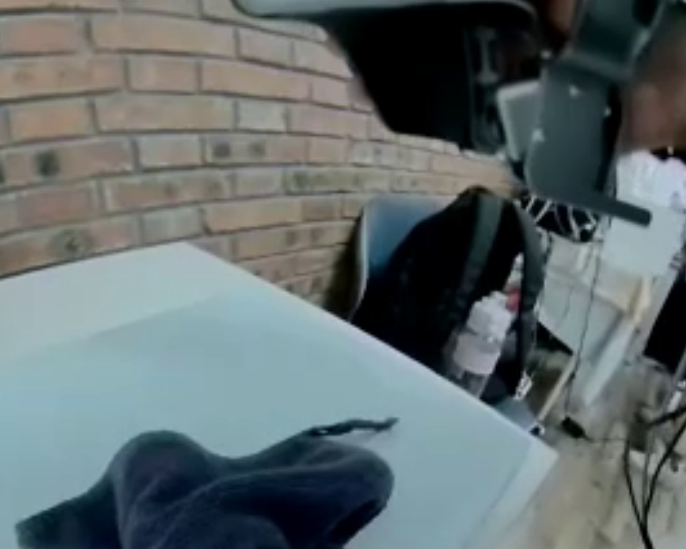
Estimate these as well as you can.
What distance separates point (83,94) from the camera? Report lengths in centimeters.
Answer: 46.9 centimeters
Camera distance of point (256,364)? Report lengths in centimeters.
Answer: 33.2 centimeters
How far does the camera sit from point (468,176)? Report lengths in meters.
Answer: 1.402 meters
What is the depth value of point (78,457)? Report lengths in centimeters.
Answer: 18.6 centimeters
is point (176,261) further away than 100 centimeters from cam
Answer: no
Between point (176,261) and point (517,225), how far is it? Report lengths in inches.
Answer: 28.3 inches
